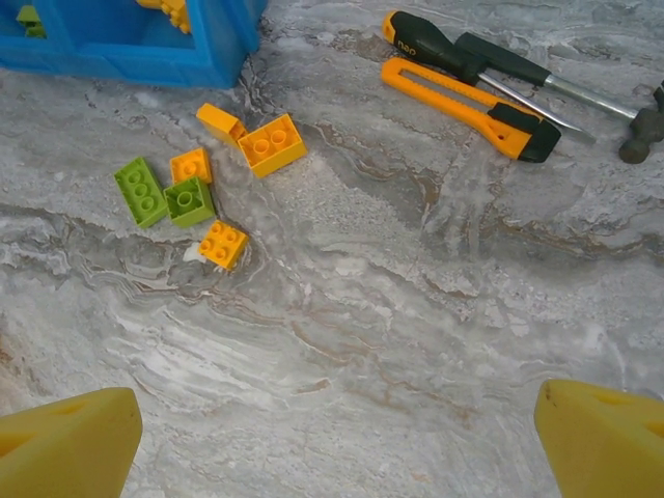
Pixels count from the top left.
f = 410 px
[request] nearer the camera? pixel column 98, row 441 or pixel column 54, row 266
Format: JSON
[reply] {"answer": "pixel column 98, row 441"}
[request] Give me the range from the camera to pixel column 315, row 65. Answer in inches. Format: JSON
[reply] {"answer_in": 14.7}
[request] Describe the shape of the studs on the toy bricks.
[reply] The studs are round, like short cylinders.
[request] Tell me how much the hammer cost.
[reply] Can't tell from the photo.
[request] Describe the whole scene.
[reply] A grey marbled surface holds a small group of green and yellow-orange toy bricks, with part of a blue plastic container at the top left. A utility knife, a screwdriver and a hammer lie together at the top right. Two yellow gripper fingers show at the bottom corners.
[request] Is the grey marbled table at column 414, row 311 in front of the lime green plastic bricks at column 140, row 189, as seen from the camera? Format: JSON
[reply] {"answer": true}
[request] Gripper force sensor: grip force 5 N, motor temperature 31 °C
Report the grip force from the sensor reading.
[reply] 5 N
